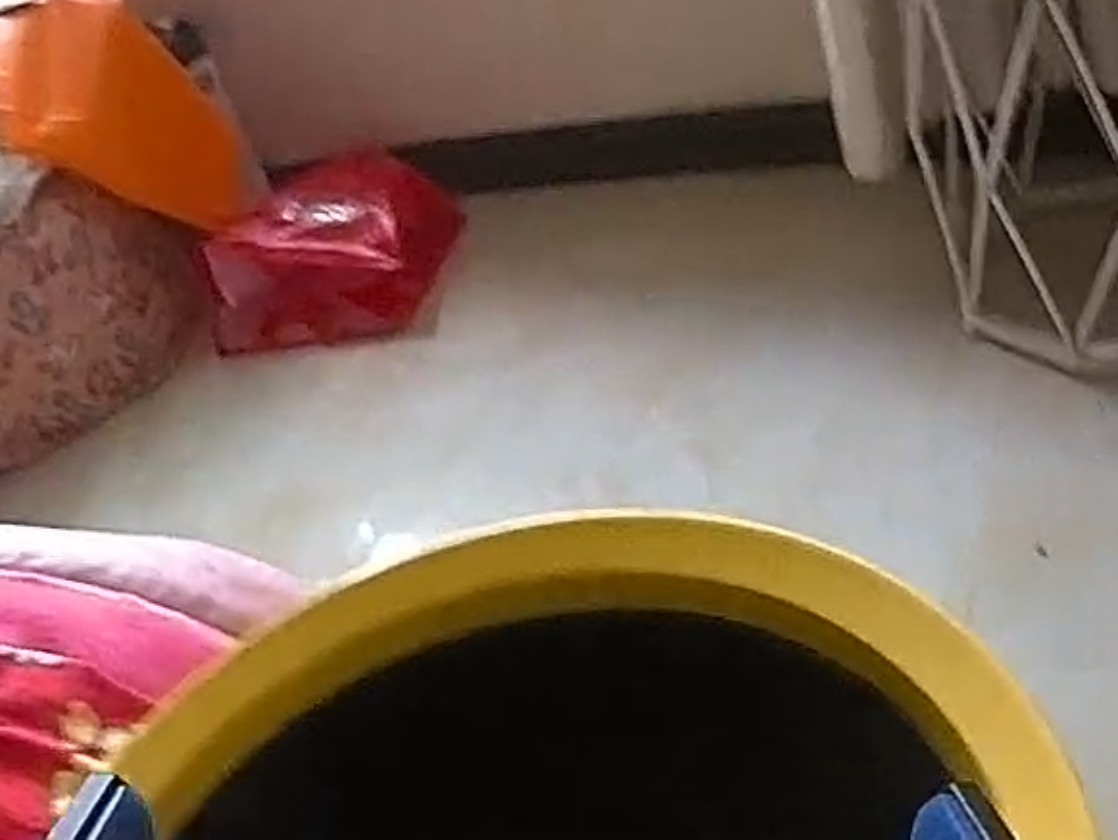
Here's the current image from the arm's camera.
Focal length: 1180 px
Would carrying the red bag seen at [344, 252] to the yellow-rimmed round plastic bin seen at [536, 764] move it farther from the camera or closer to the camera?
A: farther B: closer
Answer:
B
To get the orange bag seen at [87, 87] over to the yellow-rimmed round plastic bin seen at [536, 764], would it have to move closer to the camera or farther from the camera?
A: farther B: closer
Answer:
B
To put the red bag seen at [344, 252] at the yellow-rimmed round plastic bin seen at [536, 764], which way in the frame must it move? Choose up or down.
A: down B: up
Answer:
A
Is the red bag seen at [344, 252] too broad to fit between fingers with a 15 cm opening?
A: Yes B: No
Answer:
A
